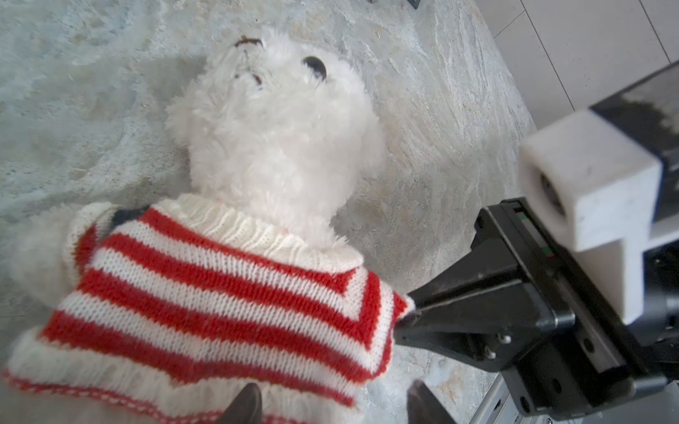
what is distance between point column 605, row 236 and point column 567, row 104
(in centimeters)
Best guess: 65.2 cm.
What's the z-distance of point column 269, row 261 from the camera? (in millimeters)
It's 124 mm away.
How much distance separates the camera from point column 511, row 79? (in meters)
The camera is 0.570 m from point column 511, row 79.
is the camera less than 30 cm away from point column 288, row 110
yes
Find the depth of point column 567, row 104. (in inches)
Roughly 22.7 in from the viewpoint.
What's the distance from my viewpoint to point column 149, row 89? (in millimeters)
About 205 mm from the camera.
